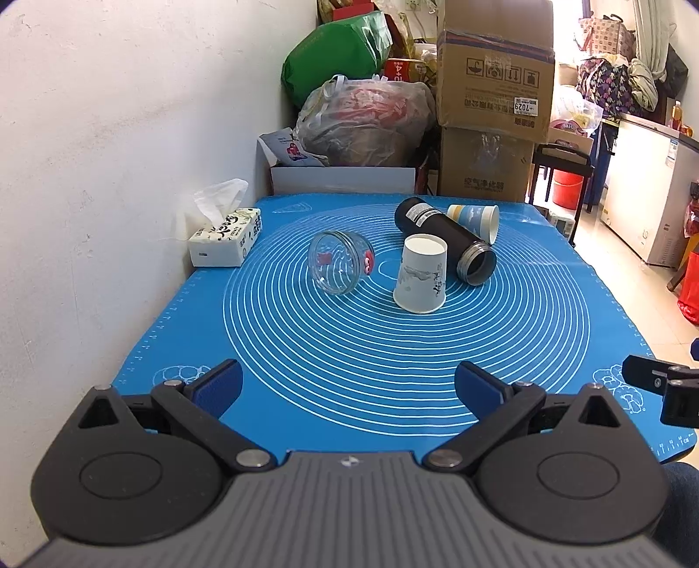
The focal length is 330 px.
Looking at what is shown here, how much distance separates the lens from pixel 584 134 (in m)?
0.67

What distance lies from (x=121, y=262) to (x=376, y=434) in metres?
0.36

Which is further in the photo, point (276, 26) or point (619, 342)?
point (276, 26)

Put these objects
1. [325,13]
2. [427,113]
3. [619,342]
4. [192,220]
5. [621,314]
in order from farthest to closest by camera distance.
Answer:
1. [325,13]
2. [427,113]
3. [192,220]
4. [621,314]
5. [619,342]

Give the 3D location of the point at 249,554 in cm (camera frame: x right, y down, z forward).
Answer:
(-1.5, 4.0, 3.5)

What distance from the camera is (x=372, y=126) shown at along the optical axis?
2.424ft

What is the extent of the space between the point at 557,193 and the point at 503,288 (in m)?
2.15

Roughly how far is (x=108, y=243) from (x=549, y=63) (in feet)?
2.82

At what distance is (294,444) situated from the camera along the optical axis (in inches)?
9.82

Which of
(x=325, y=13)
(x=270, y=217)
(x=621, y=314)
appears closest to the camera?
(x=621, y=314)

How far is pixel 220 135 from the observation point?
55.0 centimetres

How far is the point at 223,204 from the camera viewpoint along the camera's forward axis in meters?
0.50

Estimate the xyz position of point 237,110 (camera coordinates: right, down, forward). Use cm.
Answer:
(-24.5, -37.3, 59.6)

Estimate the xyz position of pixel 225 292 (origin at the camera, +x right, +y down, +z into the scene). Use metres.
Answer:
(-0.179, 0.011, 0.438)

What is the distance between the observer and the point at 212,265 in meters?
0.49

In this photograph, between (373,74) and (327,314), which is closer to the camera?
(327,314)

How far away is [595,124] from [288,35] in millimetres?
972

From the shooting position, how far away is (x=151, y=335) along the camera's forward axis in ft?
1.18

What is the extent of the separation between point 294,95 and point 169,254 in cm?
66.5

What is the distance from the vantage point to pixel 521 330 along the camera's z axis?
35.5 centimetres

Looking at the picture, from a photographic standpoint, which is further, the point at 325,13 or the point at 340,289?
the point at 325,13

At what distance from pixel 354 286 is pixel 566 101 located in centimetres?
87.0

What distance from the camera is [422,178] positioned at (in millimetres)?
768
